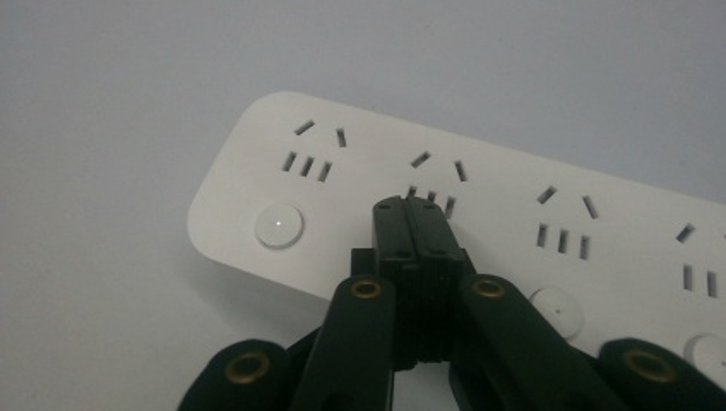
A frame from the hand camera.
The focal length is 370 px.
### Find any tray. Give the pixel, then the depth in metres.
I don't see the tray anywhere in the frame.

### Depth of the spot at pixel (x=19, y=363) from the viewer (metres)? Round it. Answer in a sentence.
It's roughly 0.13 m from the lens.

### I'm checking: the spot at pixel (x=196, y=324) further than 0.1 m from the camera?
yes

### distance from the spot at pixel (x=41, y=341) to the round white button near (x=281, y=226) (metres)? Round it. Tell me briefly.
About 0.10 m, straight-line.

